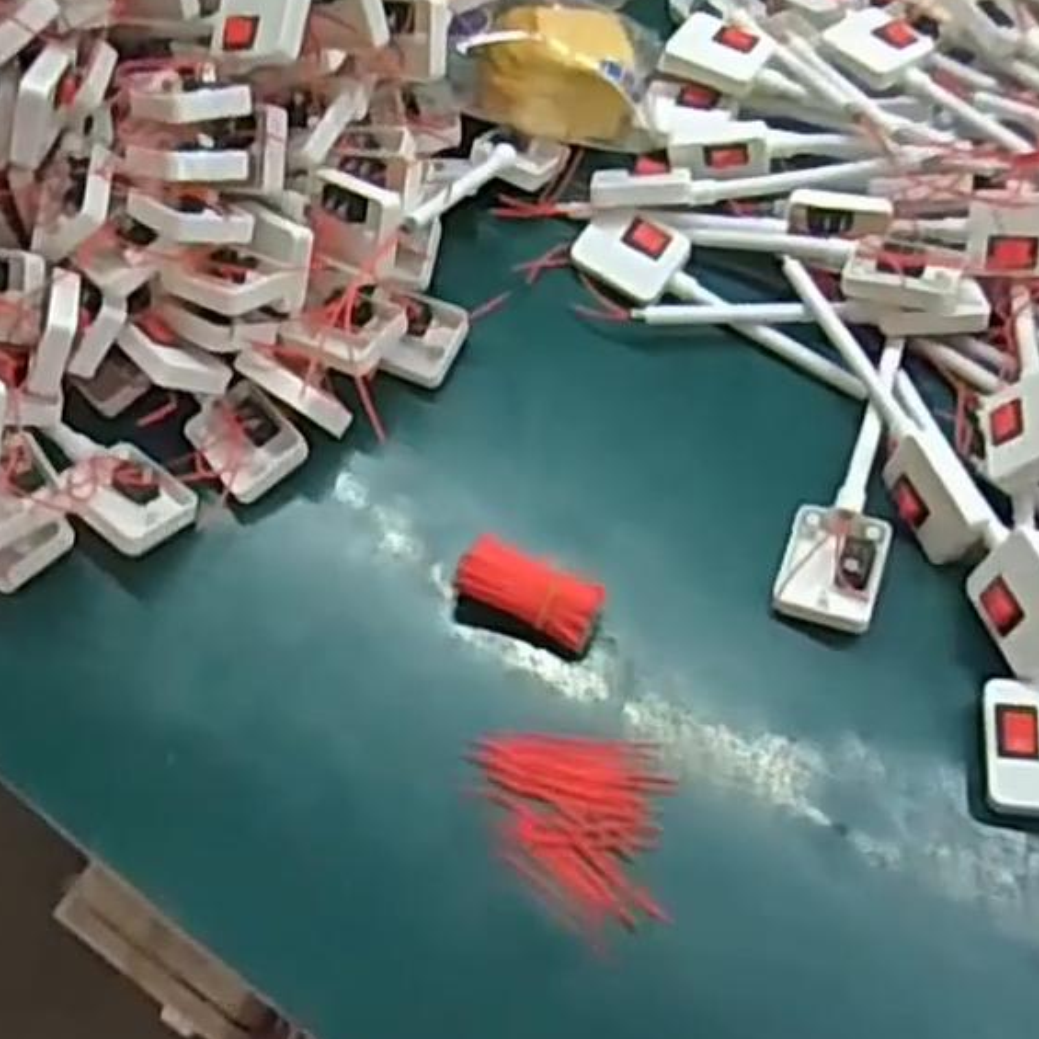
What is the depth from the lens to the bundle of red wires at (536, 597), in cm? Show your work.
Edge pixels: (458, 559), (596, 628)
True size parallel to the image plane: about 6.2 cm
Size in the image = sqrt((596 - 458)^2 + (628 - 559)^2) = 154 px
Focal length: about 1260 px
Distance = focal length * true size / size in the image = 1260 * 6.2 / 154 = 50.7 cm
